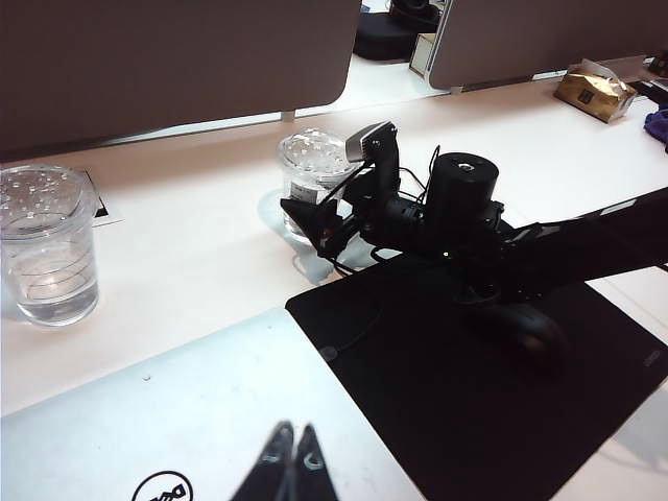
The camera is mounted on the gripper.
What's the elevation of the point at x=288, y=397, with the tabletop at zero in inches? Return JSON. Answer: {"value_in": 0.7}
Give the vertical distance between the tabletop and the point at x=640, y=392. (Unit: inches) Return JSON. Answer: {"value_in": 0.0}
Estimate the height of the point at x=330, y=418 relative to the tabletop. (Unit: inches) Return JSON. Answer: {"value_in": 0.7}
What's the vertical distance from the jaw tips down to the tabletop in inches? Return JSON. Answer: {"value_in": 11.6}
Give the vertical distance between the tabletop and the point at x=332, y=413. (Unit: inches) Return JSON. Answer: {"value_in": 0.7}
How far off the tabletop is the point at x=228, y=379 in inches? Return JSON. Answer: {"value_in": 0.7}
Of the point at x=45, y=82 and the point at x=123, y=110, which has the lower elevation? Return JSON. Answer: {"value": "point at x=123, y=110"}
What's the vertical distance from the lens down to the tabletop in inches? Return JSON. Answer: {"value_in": 15.2}
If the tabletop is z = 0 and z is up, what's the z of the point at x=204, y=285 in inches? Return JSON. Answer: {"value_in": 0.0}
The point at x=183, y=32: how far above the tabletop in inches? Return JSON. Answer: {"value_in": 6.1}
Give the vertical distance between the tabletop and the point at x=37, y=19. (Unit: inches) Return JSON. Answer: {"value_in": 7.0}
